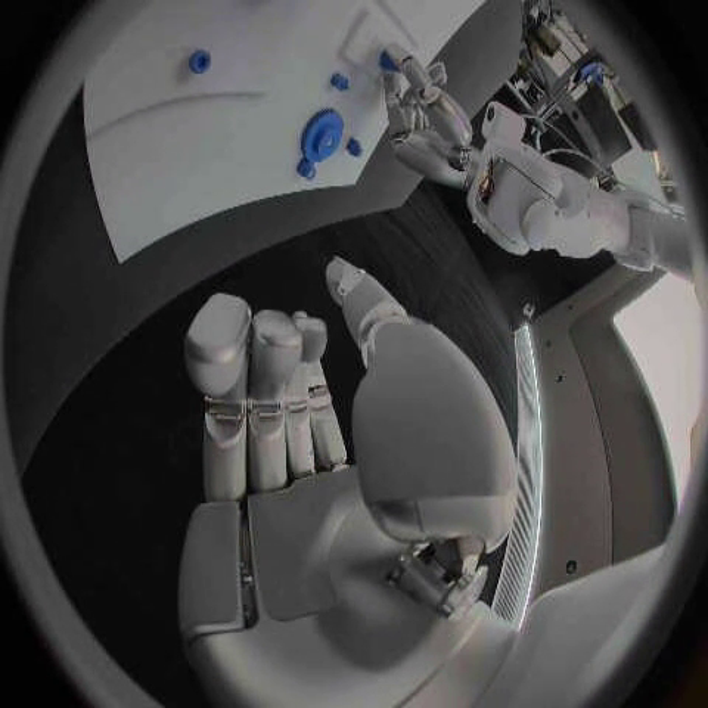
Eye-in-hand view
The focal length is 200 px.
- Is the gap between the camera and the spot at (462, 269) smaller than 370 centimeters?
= yes
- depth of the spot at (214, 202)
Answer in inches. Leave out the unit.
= 6.3
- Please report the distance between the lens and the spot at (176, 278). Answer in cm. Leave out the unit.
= 18.8
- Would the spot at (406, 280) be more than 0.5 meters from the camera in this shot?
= yes
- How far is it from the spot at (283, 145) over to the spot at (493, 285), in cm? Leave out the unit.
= 298.4
